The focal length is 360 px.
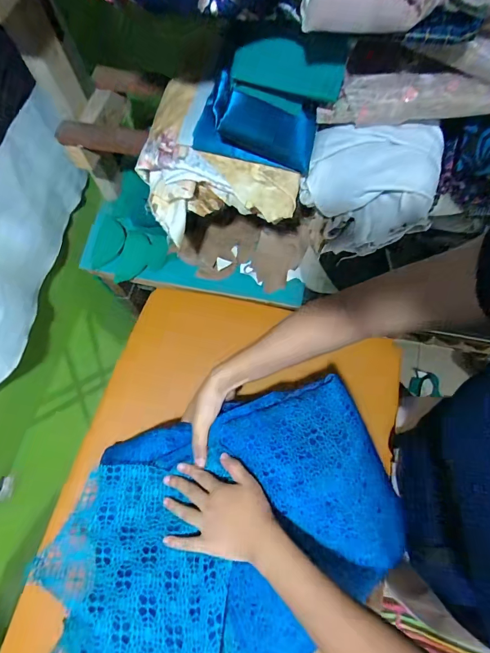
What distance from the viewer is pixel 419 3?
323mm

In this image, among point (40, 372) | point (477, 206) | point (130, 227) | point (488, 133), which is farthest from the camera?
point (40, 372)

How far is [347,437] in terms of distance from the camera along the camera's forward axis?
0.42 metres

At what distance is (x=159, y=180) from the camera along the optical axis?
54.4cm

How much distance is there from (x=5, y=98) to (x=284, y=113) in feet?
1.51

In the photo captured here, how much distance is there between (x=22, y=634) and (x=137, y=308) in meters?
0.72

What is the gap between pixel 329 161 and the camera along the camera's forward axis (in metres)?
0.50

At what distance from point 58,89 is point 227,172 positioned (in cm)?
37.5

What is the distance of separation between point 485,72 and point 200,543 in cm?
63.1

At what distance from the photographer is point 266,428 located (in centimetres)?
45.0

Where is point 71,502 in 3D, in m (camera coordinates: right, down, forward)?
(-0.320, 0.325, 0.656)

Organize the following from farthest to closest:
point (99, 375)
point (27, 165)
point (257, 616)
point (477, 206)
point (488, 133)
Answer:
point (99, 375) → point (27, 165) → point (477, 206) → point (488, 133) → point (257, 616)

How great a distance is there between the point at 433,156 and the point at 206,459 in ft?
1.62

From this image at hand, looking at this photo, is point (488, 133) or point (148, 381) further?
point (148, 381)

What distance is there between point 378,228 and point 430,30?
23.0 centimetres

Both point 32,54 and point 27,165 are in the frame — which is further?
point 27,165

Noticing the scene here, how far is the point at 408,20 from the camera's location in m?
0.34

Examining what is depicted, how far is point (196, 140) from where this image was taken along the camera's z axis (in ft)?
1.66

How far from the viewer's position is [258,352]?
0.45 meters

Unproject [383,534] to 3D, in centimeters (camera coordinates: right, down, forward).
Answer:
(16.3, 24.5, 41.9)

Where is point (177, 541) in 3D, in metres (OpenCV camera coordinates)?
(-0.079, 0.252, 0.417)

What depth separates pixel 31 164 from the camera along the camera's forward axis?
2.378ft
